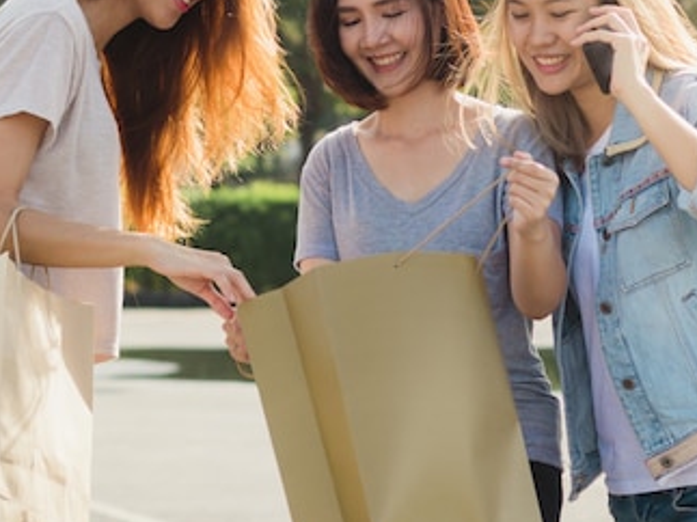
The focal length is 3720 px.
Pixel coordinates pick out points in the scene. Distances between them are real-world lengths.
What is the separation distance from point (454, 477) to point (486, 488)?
0.08 meters

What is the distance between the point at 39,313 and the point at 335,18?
1410mm

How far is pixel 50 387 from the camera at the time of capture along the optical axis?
5.53m

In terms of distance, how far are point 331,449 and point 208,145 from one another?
1321 millimetres

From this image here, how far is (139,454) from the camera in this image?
69.9 ft

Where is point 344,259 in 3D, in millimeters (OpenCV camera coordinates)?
(-7, -2, 6457)

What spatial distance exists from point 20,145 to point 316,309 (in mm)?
523

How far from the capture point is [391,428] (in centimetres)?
567

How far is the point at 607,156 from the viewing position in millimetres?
6088

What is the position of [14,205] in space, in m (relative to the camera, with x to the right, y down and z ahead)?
(-0.51, -0.08, 5.72)

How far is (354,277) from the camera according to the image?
5828mm

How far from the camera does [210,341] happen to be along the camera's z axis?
1455 inches

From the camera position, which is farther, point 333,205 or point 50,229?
point 333,205

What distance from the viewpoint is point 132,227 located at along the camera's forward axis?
6.83m

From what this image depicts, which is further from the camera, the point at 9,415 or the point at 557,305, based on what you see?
the point at 557,305

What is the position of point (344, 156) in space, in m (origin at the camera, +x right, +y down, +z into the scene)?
(-0.01, -0.19, 6.86)

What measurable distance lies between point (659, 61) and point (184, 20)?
1.01 meters

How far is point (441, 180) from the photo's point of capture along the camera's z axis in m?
6.68

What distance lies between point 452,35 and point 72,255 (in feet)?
3.86

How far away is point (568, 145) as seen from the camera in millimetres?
6334

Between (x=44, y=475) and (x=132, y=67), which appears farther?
(x=132, y=67)
